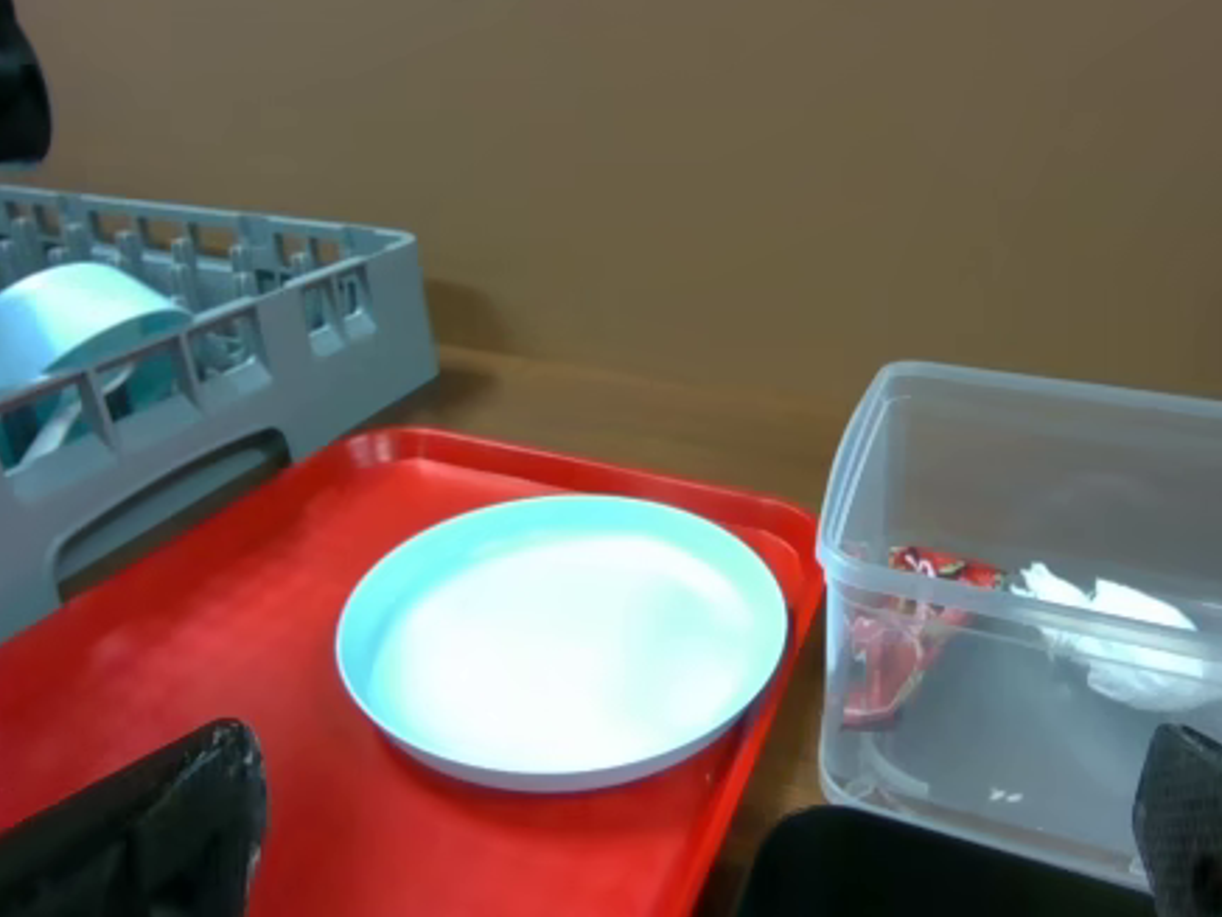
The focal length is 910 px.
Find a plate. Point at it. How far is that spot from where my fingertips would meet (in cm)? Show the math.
Where the fingertips would meet: pixel (698, 765), depth: about 9.5 cm
Plate: pixel (561, 632), depth: about 39.6 cm
Ahead = object depth - fingertip depth = 39.6 - 9.5 = 30.1 cm
Right of the fingertips: about -6.0 cm
Down from the fingertips: about 5.2 cm
Distance = sqrt(ahead^2 + right^2 + down^2) = sqrt(30.1^2 + (-6.0)^2 + 5.2^2) = 31.1 cm
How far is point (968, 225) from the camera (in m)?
0.56
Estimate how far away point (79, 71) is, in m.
0.73
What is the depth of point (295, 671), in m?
0.37
